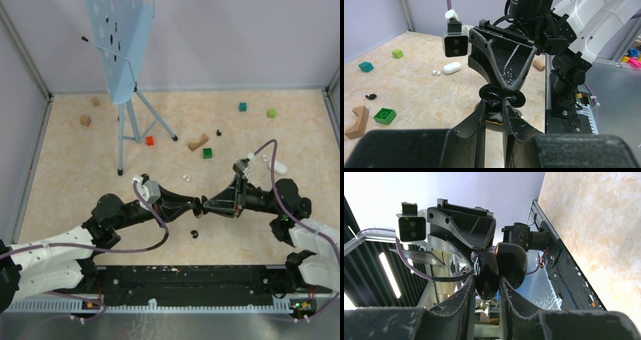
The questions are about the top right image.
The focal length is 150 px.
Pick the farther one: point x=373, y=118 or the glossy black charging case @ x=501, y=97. Point x=373, y=118.
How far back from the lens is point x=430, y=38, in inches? 28.7 inches.
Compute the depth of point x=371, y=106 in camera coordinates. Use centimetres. 40.7 centimetres.
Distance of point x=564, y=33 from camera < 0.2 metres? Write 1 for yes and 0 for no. 0
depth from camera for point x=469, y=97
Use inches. 17.8 inches.
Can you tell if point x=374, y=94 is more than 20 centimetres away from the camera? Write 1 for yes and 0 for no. 1
